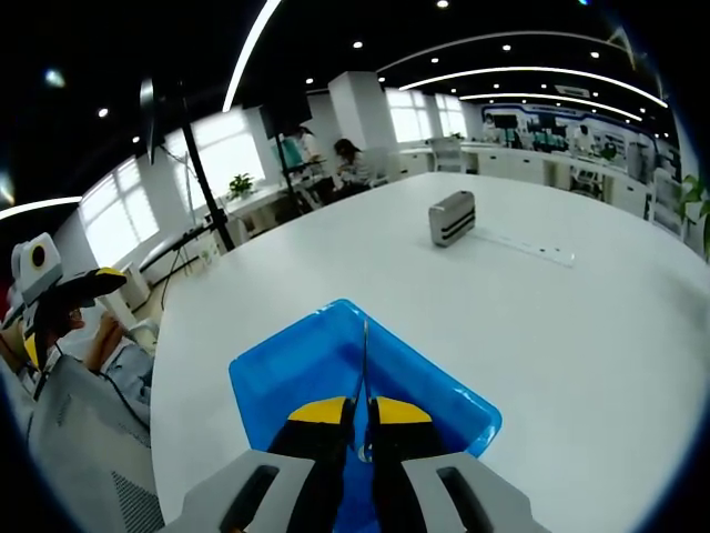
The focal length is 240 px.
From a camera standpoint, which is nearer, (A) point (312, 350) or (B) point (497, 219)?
(A) point (312, 350)

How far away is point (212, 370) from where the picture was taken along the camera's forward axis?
23.3 cm

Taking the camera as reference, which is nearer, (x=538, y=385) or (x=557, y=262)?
(x=538, y=385)

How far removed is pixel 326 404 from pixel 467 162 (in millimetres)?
3004

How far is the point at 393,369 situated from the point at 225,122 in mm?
4675

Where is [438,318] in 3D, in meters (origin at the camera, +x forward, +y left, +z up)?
(0.235, -0.085, -0.035)

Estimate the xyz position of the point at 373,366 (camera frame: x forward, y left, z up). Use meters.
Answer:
(0.195, -0.013, -0.071)

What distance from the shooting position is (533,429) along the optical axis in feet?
0.36

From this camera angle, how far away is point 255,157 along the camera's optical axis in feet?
11.53

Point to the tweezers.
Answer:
(365,350)

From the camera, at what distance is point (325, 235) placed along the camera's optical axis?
0.52m

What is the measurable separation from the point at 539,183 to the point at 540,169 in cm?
15.0

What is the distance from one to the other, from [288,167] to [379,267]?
5.416ft

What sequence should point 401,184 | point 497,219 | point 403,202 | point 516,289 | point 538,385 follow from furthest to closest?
point 401,184 > point 403,202 > point 497,219 > point 516,289 > point 538,385

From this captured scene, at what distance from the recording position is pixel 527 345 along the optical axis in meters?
0.17

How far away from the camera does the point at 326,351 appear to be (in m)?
0.21

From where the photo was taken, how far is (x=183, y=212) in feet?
10.03

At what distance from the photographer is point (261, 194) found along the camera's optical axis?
214.0 cm
